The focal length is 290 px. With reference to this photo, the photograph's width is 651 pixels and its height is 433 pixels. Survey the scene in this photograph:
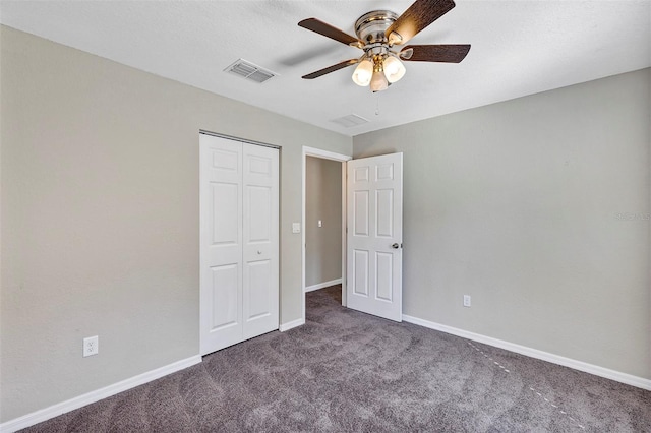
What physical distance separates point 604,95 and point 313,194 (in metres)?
3.67

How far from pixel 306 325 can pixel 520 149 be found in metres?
2.91

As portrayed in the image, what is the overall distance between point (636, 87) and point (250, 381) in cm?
378

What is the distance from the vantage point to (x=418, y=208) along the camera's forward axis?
3465 mm

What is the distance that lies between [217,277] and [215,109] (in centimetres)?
160

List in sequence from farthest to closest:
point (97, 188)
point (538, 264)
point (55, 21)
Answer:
point (538, 264)
point (97, 188)
point (55, 21)

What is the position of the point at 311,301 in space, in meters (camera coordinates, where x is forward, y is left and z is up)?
(4.29, 0.21, -1.27)

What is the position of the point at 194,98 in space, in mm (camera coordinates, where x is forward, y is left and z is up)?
(2535, 1157, 1049)

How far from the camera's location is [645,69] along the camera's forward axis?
7.18 feet

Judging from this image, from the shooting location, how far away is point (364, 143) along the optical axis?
398 centimetres

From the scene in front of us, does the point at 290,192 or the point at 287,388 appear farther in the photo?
the point at 290,192

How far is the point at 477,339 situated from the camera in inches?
117

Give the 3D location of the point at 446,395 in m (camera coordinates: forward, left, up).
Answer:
(2.09, -0.88, -1.31)

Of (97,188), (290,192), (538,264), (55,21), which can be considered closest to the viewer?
(55,21)

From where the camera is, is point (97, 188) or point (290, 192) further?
point (290, 192)

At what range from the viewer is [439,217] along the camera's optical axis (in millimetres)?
3291

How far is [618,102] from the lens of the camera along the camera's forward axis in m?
2.29

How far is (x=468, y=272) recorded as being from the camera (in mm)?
3070

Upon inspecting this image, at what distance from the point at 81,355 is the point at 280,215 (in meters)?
1.98

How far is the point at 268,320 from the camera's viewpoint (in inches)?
124

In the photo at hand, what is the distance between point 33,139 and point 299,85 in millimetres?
1888

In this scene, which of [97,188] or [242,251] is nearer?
[97,188]

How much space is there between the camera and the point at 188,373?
237cm
